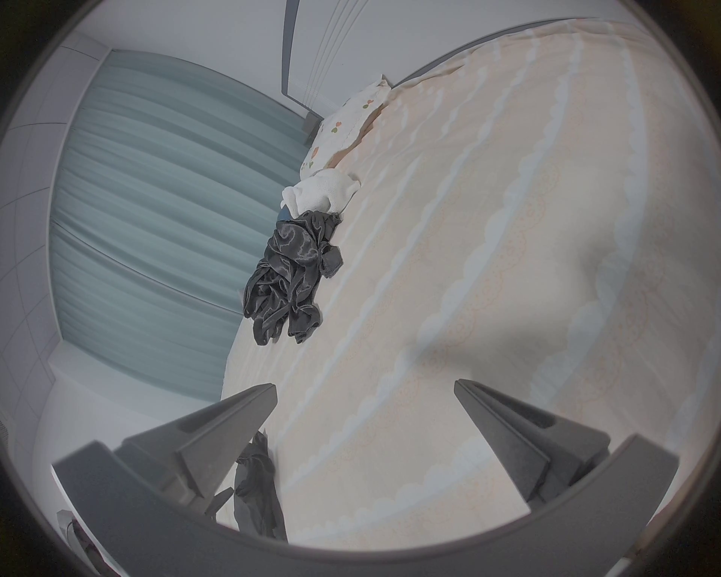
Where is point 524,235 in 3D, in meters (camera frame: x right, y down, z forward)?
(0.104, -0.034, 0.098)

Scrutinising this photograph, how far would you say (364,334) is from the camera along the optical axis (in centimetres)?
18.9

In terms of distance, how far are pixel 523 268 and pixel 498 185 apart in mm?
75

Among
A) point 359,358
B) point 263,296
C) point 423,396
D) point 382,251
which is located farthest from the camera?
point 263,296

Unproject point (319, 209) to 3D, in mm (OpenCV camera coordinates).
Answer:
(-80, -154, 355)

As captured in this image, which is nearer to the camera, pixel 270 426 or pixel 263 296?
pixel 270 426

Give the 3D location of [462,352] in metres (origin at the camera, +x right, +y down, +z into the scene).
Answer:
(0.063, 0.039, 0.110)

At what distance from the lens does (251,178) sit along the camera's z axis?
3.966 ft

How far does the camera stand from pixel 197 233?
1.209m

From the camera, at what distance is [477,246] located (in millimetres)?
125

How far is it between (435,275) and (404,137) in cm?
29.0

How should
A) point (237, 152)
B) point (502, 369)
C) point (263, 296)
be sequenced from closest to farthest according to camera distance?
1. point (502, 369)
2. point (263, 296)
3. point (237, 152)

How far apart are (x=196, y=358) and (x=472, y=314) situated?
99.72 inches

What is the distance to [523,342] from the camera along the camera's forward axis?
83 mm

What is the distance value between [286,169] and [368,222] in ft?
4.697

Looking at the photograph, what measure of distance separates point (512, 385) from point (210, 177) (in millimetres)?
1760

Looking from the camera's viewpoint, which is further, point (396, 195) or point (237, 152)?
point (237, 152)

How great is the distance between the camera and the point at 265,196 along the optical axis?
51.52 inches

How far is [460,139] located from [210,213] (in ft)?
5.456

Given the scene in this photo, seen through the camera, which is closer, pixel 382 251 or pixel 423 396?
pixel 423 396

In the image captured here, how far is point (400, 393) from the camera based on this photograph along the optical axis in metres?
0.132

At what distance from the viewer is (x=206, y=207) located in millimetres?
1155

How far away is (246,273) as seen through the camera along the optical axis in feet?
4.961
